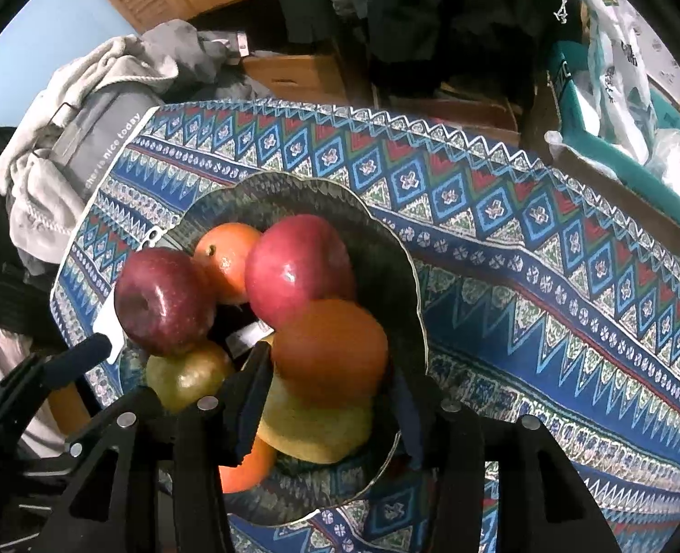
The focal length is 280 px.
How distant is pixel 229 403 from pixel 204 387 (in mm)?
103

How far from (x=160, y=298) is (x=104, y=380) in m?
0.215

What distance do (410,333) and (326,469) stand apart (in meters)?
0.117

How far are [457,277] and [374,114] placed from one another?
16.1 cm

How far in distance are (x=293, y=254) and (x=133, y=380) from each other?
0.189 metres

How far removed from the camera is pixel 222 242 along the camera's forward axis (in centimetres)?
18.6

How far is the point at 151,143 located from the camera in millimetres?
304

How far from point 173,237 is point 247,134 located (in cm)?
13.9

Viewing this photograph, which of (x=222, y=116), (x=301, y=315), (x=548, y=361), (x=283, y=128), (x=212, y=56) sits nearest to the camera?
(x=301, y=315)

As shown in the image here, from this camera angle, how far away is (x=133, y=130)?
0.349 metres

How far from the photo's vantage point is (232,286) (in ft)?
0.599

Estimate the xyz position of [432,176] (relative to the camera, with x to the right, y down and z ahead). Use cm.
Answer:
(7.3, -7.8, 20.4)

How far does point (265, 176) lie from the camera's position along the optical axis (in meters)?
0.198

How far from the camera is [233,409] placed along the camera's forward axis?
74 millimetres

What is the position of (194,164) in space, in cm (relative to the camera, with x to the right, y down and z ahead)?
(-17.3, -13.6, 28.8)

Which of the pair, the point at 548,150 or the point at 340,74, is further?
the point at 340,74

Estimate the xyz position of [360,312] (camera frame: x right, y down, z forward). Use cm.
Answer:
(0.8, 1.5, 11.5)

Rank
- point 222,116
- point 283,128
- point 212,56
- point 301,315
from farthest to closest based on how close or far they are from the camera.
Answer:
point 212,56 > point 222,116 > point 283,128 > point 301,315

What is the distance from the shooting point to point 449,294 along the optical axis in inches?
6.82

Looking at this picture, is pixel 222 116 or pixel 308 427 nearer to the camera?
pixel 308 427

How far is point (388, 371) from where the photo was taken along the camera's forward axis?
10.7 cm

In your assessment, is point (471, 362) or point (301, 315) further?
point (471, 362)

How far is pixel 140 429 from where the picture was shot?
0.191 ft
